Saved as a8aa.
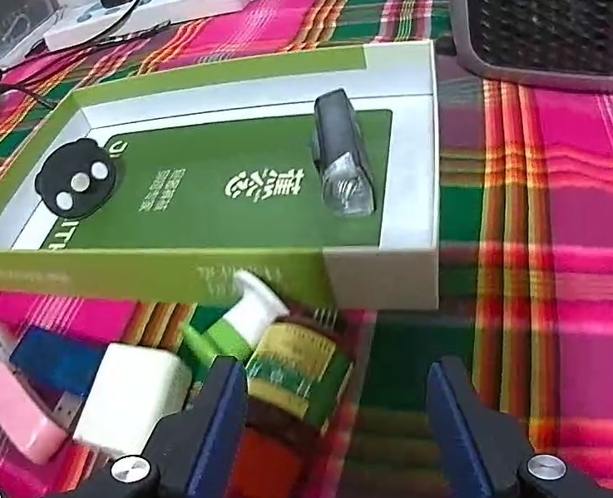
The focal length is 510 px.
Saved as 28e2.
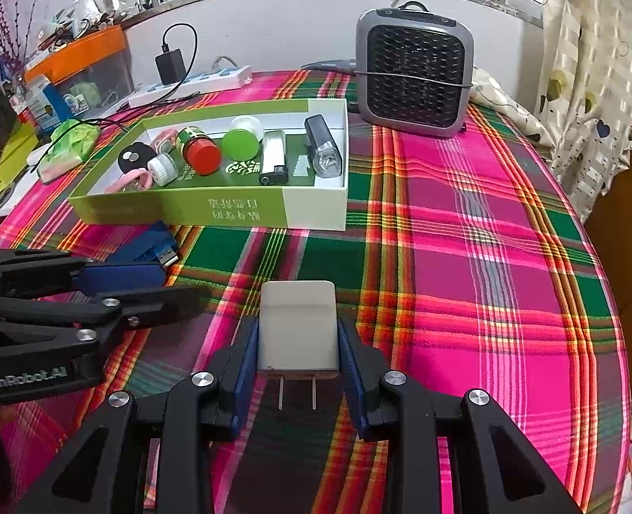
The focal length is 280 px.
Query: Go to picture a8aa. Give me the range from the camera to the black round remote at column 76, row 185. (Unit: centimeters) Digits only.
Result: 25.6
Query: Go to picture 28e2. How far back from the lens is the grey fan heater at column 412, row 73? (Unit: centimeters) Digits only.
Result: 21.4
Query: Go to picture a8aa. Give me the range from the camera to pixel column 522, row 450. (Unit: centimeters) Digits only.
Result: 8.0
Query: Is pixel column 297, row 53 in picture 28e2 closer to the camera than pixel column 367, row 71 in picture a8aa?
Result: No.
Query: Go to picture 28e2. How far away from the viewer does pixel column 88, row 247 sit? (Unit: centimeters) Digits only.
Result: 18.5
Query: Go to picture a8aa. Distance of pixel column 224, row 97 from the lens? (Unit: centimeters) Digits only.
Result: 29.9
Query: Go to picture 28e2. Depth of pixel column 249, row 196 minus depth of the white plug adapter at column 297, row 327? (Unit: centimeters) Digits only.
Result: 5.5
